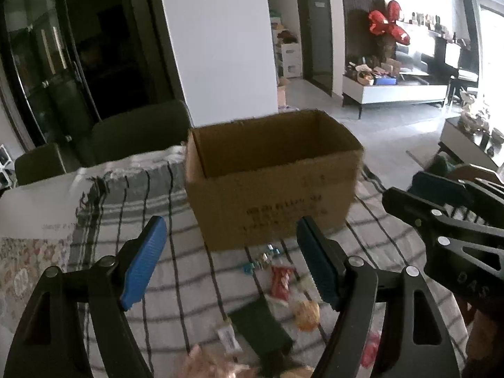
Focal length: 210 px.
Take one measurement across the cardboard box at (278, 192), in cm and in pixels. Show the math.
Real size ≈ 19.6 cm
Edges: (265, 117), (286, 237)
Size in the image = √((286 − 265)² + (237 − 117)²) = 122 px
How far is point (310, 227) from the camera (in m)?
0.096
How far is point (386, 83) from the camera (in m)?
1.704
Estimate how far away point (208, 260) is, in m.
0.313
